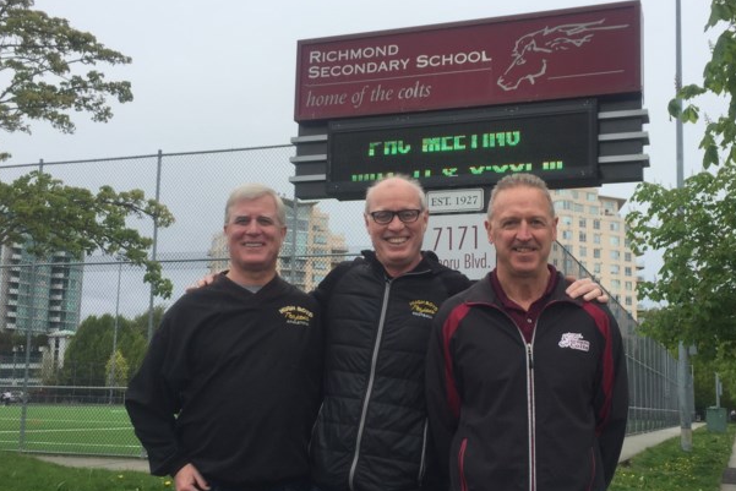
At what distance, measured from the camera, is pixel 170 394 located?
3.14 metres

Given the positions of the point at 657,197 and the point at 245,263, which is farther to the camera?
the point at 657,197

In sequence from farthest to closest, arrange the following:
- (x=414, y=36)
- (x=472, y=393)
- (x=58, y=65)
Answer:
(x=58, y=65), (x=414, y=36), (x=472, y=393)

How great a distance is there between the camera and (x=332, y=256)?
11950mm

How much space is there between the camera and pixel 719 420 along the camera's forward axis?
4653cm

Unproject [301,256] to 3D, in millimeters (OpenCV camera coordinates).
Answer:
(-792, 135, 10678)

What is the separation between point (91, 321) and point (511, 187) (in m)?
12.3

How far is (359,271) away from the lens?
317 centimetres

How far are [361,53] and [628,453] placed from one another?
16127 mm

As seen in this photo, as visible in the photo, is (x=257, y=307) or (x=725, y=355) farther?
(x=725, y=355)

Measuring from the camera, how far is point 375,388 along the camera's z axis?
2883mm

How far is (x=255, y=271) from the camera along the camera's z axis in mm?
3203

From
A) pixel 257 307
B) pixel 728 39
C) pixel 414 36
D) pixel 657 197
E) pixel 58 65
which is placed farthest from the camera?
pixel 657 197

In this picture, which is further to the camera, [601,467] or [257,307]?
[257,307]

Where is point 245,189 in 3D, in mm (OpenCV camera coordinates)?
(-444, -204, 3247)

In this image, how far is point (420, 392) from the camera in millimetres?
2862

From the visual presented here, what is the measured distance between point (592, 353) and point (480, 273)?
385cm

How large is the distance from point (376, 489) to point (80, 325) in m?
12.3

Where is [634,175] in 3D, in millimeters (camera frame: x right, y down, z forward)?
(1968, -514, 6483)

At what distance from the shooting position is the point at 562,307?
2653 mm

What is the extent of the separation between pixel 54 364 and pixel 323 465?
12.5m

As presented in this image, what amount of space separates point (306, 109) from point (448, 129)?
4.31 ft

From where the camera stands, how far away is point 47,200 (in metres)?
12.7
